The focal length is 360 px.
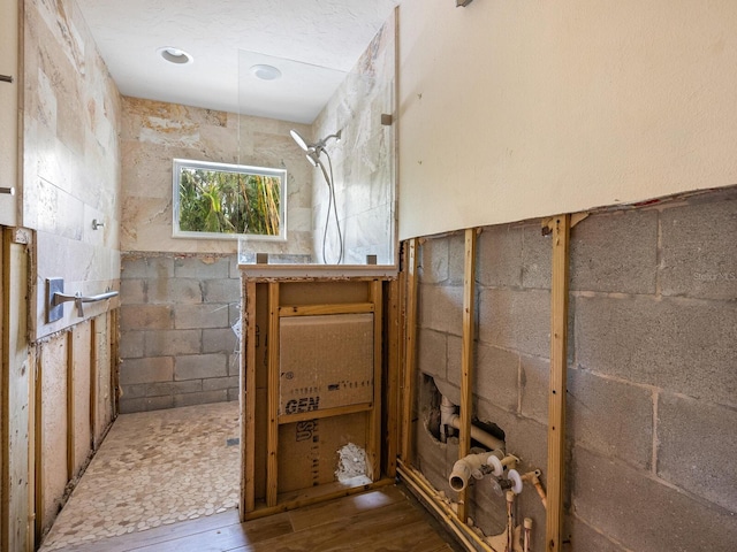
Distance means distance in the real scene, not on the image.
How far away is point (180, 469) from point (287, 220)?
1693mm

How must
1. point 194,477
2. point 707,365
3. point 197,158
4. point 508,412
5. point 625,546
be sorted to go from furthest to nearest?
point 197,158
point 194,477
point 508,412
point 625,546
point 707,365

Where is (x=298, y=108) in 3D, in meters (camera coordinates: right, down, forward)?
(-0.55, -1.33, 2.86)

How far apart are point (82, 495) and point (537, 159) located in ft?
8.59

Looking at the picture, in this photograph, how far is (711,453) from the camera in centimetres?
78

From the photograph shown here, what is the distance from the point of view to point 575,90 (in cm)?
101

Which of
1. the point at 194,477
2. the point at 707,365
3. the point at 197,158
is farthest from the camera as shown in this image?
the point at 197,158

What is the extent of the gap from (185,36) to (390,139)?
1.41 m

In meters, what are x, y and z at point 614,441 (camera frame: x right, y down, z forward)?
(0.66, 0.44, 0.96)

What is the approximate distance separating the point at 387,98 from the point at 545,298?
1.50 meters

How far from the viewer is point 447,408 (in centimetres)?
167

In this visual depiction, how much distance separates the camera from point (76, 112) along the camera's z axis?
1.93 m

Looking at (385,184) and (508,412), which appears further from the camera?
(385,184)

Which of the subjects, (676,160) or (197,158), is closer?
(676,160)

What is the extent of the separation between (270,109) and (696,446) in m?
3.04

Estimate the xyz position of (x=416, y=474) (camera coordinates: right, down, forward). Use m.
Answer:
(0.25, 1.02, 1.86)

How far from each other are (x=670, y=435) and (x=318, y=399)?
1.39 m

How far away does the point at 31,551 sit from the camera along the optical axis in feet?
4.82

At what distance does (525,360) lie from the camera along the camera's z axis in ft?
4.03

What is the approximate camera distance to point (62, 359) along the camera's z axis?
5.90 feet

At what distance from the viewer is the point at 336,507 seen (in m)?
1.77

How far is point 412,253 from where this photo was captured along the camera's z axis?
1886 millimetres
